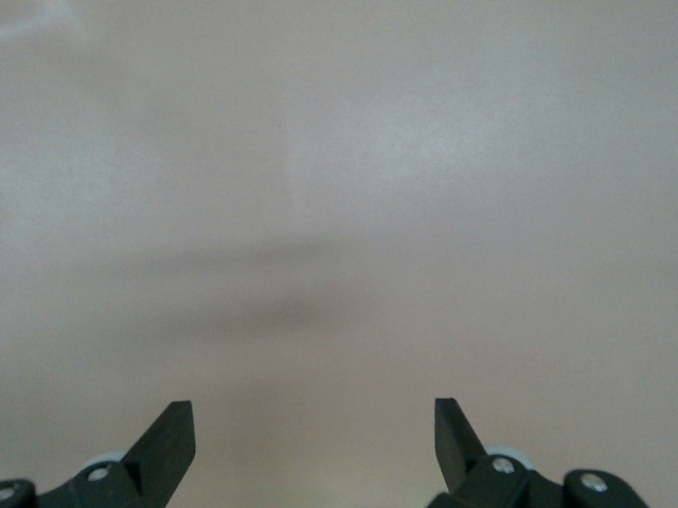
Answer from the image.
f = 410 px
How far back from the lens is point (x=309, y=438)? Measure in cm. 68.0 cm.
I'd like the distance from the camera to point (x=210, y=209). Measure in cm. 61.8 cm.
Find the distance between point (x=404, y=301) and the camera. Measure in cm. 63.3 cm.
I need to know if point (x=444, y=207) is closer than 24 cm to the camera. No.
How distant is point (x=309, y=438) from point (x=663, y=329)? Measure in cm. 58.5 cm.
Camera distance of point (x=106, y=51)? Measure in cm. 58.2 cm.
